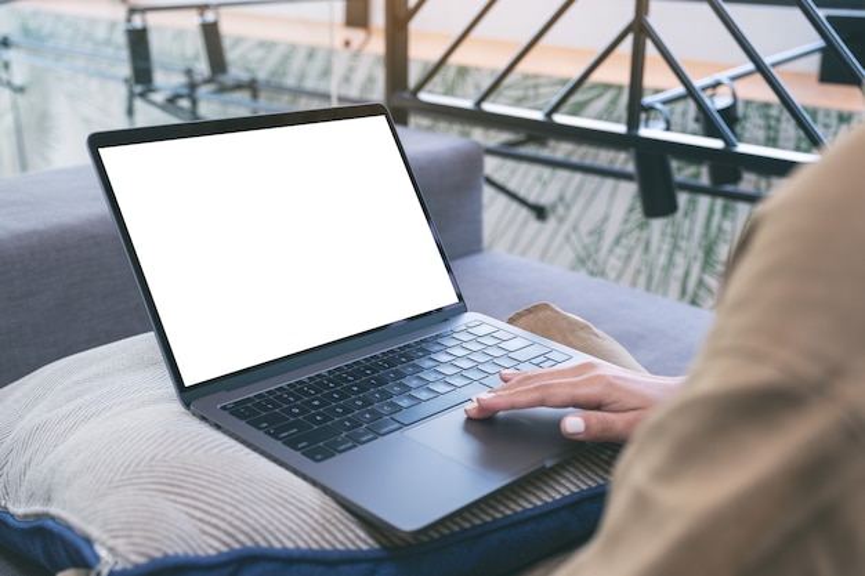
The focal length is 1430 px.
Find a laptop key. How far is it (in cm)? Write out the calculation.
Position in the image: (438, 404)
Edge pixels: (397, 420), (487, 387)
Size in the image = √((487 − 397)² + (420 − 387)²) = 96 px
Real size ≈ 6.9 cm
Depth = focal length × real size ÷ size in the image = 1430 × 6.9 ÷ 96 = 102.8 cm
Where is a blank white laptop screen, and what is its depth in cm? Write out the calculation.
Position in the image: (275, 241)
Edge pixels: (129, 232), (435, 243)
Size in the image = √((435 − 129)² + (243 − 232)²) = 306 px
Real size ≈ 24.5 cm
Depth = focal length × real size ÷ size in the image = 1430 × 24.5 ÷ 306 = 114.5 cm
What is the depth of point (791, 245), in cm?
61.6
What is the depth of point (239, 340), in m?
1.081
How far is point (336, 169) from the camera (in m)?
1.216
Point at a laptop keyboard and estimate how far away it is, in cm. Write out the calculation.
Position in the image: (388, 390)
Edge pixels: (256, 428), (568, 357)
Size in the image = √((568 − 256)² + (428 − 357)²) = 320 px
Real size ≈ 23.5 cm
Depth = focal length × real size ÷ size in the image = 1430 × 23.5 ÷ 320 = 105.0 cm
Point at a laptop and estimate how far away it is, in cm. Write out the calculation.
Position in the image: (324, 307)
Edge pixels: (145, 129), (498, 485)
Size in the image = √((498 − 145)² + (485 − 129)²) = 501 px
Real size ≈ 38.7 cm
Depth = focal length × real size ÷ size in the image = 1430 × 38.7 ÷ 501 = 110.5 cm
